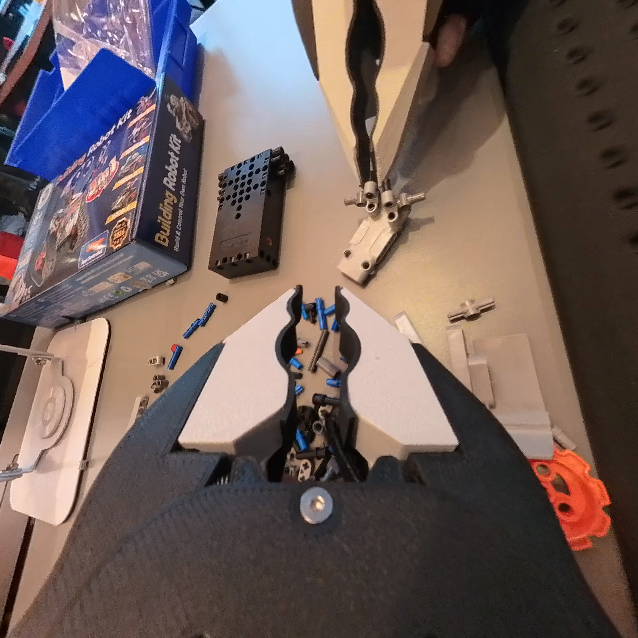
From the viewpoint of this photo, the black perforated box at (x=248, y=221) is 221 millimeters away.
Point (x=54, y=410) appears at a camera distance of 324 millimeters.
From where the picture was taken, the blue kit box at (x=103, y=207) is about 281 millimeters away.
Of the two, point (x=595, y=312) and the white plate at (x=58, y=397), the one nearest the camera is point (x=595, y=312).
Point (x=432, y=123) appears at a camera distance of 191 millimeters.
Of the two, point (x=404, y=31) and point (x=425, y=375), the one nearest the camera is point (x=425, y=375).
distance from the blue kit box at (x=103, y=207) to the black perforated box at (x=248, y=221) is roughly 182 millimeters
